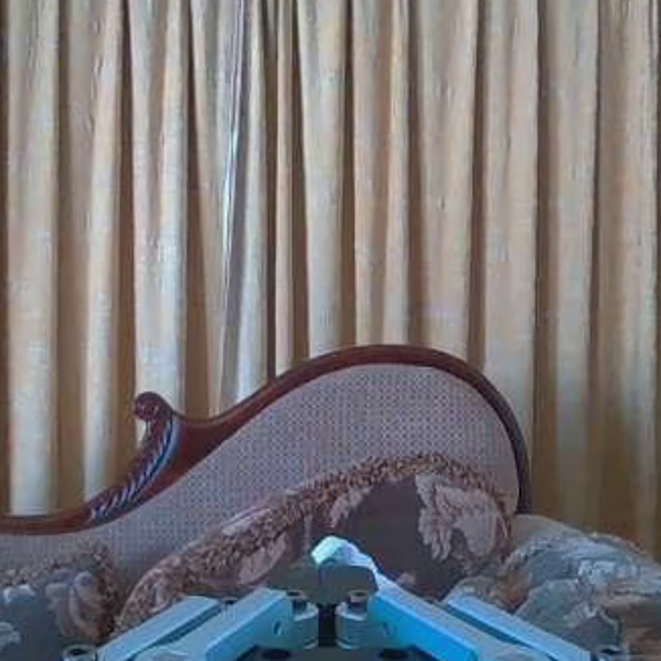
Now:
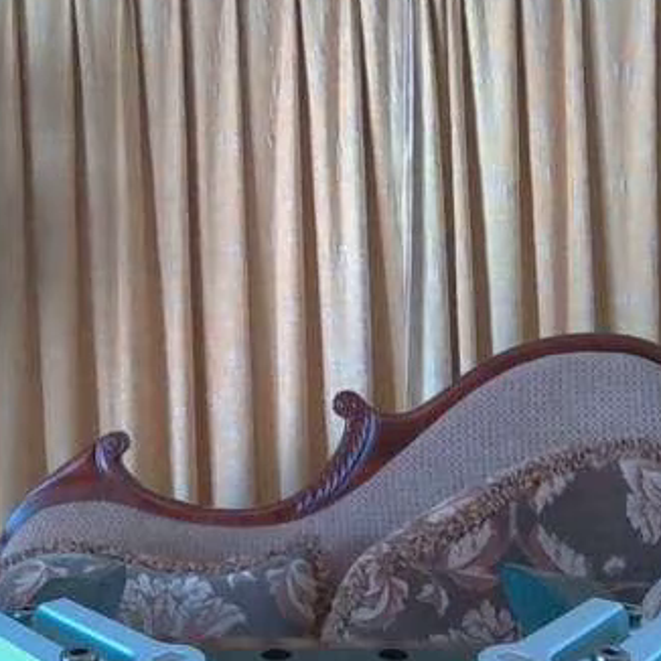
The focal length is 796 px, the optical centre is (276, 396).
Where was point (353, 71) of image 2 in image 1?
[180, 60]
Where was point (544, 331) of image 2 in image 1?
[359, 341]
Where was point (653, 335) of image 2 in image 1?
[462, 351]
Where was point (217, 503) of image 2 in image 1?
[13, 508]
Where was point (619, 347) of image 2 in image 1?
[424, 361]
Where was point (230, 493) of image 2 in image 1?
[28, 497]
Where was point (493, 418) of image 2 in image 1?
[298, 427]
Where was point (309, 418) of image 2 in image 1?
[118, 420]
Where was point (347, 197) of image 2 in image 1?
[168, 190]
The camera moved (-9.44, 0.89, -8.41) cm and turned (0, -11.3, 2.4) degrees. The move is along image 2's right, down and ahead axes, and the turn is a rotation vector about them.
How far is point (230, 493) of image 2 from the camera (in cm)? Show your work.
Match in image 1: (28, 497)
Lens distortion: small
Without the rotation = (28, 497) rotated by (0, 11.3, -2.4) degrees = (196, 500)
Disparity in x = 196 - 230 = -34 px
Pixels from centre = 196 - 276 = -80 px
Depth = (focal length * move right - pixels from centre * move ahead) / disparity = (796 * (-9.44) - (-80) * (-8.41)) / (-34) = (-7514.24 - 672.8) / (-34) = -8187.04 / (-34) = 240.8 cm
